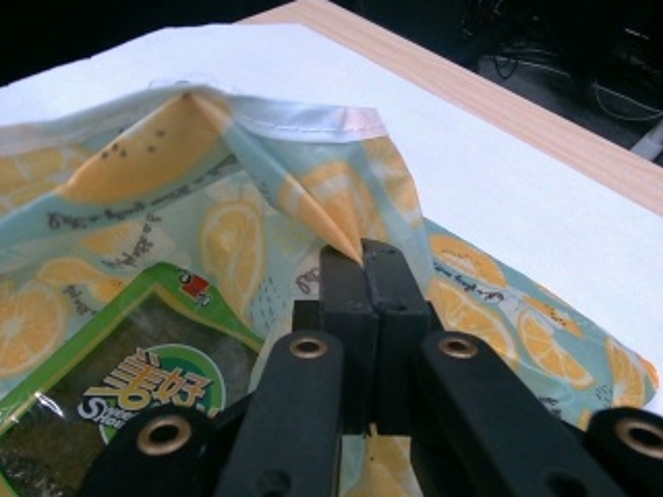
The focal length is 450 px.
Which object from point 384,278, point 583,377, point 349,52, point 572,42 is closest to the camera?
point 384,278

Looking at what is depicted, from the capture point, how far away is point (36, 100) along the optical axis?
0.329 m

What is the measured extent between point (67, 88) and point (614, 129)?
1.645m

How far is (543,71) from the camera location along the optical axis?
168.1cm

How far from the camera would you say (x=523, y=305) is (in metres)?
0.211

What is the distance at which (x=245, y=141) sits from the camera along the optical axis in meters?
0.119

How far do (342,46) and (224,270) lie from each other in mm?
294

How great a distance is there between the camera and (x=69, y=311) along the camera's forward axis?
20.3cm

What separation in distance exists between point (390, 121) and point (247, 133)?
0.247 metres

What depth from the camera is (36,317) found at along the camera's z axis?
0.200 metres

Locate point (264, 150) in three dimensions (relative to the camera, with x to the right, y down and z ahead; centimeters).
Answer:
(-1.8, -2.6, 11.9)

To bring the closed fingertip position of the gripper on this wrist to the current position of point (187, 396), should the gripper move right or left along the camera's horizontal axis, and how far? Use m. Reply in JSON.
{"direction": "left", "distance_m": 0.065}

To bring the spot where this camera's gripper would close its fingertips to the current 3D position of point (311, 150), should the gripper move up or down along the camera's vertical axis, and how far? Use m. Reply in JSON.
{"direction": "up", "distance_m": 0.033}

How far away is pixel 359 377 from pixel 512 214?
0.246 metres

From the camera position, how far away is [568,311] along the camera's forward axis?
22.2 cm

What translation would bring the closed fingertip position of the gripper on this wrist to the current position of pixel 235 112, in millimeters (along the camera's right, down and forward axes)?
(-30, -42, 3)

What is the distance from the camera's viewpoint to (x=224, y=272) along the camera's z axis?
0.668ft

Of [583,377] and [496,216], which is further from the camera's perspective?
[496,216]

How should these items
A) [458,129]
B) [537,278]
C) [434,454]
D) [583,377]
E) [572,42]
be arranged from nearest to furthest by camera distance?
1. [434,454]
2. [583,377]
3. [537,278]
4. [458,129]
5. [572,42]

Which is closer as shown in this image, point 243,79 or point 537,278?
point 537,278

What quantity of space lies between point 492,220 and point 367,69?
0.185m

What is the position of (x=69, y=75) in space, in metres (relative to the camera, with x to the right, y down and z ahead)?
(-0.211, -0.139, 0.353)

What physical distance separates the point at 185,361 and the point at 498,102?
354mm

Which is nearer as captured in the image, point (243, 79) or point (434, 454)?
point (434, 454)

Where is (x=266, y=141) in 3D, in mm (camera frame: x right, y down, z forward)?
(-17, -28, 120)

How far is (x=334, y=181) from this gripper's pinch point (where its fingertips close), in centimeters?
2.7

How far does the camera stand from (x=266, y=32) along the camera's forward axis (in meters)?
0.420
